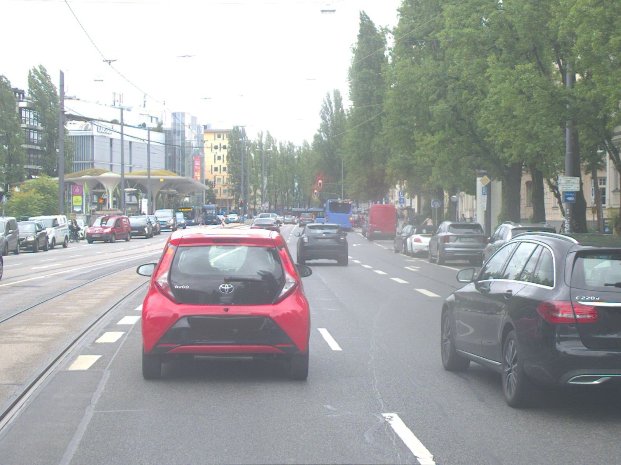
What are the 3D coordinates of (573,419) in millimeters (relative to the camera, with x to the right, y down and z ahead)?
(2122, 1502, 10751)

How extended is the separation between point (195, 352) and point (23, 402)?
5.05 feet

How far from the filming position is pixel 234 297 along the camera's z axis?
39.5ft

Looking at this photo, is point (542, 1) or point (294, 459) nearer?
point (294, 459)

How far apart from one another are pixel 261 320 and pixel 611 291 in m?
3.58

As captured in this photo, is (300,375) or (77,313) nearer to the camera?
(300,375)

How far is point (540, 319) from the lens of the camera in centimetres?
983

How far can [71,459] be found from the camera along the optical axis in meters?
8.56

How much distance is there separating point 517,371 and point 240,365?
2592mm

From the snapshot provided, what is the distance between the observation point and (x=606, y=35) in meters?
36.7

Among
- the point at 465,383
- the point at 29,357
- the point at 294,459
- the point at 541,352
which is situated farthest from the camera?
the point at 29,357

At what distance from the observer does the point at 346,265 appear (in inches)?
1878

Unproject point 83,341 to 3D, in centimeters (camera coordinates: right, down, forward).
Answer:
(-288, 137, 1688)

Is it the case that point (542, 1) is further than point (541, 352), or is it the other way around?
point (542, 1)

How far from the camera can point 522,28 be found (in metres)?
53.3

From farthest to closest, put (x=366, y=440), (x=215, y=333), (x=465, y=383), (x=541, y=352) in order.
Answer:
(x=465, y=383)
(x=215, y=333)
(x=541, y=352)
(x=366, y=440)

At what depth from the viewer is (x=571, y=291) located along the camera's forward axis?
9899 mm

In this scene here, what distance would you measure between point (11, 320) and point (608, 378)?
40.7ft

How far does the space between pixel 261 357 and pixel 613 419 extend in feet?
10.4

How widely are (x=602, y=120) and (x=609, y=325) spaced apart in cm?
3748

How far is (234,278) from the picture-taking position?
12.1m

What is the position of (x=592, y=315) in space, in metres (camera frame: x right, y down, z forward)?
(2.09, 0.62, 9.88)

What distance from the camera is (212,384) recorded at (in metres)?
12.6
